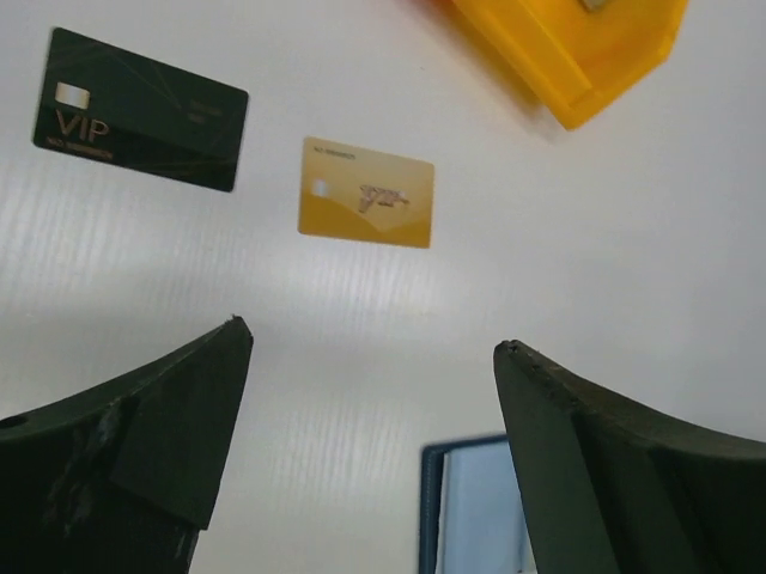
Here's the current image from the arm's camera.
Input: To close the gap between the tan-gold credit card near (x=363, y=194) and the thin credit card near (x=121, y=108) by moving only the thin credit card near (x=121, y=108), which way should the arm slide it in the image, right or left?
Output: right
Input: If the tan-gold credit card near (x=363, y=194) started tipping sideways toward the thin credit card near (x=121, y=108), which side of the tan-gold credit card near (x=363, y=194), right or left as the camera sees it, would need a brace?
Output: left
